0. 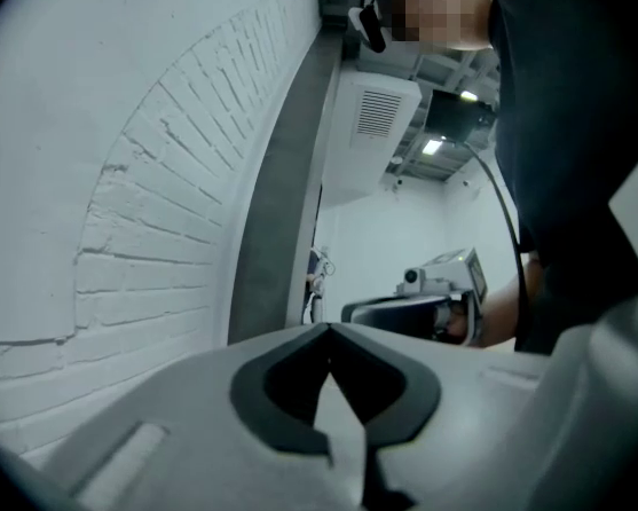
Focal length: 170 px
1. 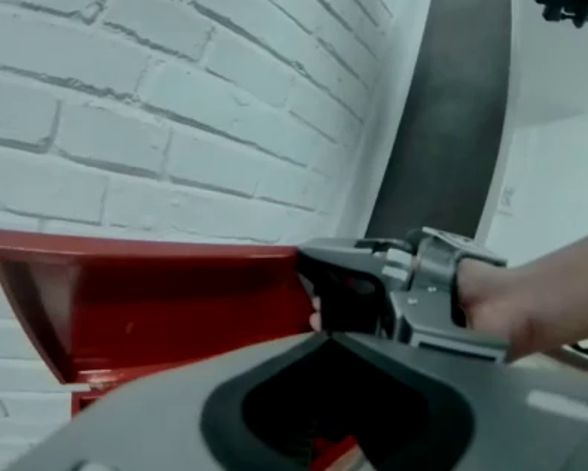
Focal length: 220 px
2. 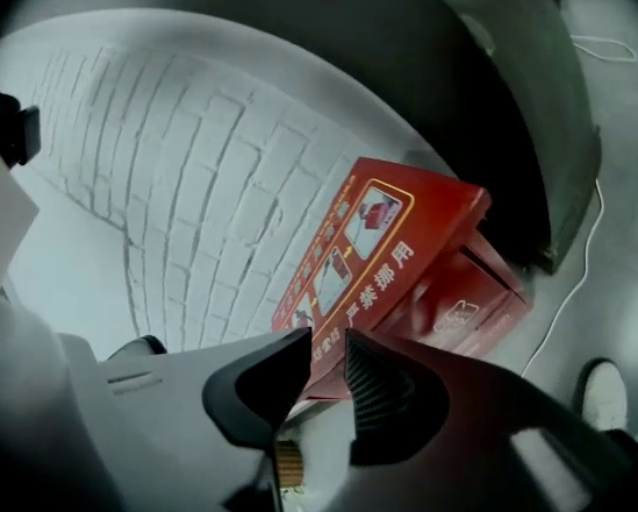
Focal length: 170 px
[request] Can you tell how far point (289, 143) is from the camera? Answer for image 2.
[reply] Depth: 0.25 m.
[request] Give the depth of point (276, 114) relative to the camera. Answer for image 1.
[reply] About 0.26 m.
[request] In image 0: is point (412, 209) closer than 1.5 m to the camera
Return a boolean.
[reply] False
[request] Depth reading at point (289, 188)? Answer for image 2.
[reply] I'd estimate 0.29 m.
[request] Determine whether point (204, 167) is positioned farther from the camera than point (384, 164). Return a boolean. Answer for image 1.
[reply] False
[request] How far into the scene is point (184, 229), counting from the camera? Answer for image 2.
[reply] Estimated at 0.30 m.
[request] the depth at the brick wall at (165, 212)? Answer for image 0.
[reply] Maybe 0.28 m.
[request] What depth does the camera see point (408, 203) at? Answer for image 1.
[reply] Somewhere near 0.36 m.
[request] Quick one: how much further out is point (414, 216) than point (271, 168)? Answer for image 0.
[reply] 2.60 m behind.
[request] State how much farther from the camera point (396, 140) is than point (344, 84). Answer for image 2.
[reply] Roughly 0.05 m farther from the camera.
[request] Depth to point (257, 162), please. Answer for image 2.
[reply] Close to 0.26 m.
